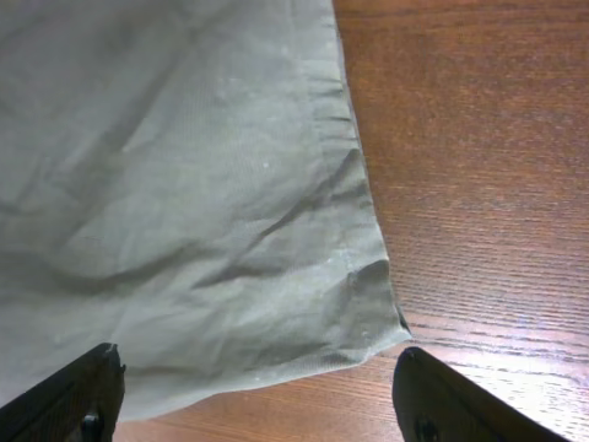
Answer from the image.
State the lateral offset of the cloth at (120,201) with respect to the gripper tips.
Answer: 83 mm to the left.
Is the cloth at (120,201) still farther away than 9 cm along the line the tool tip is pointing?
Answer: Yes.
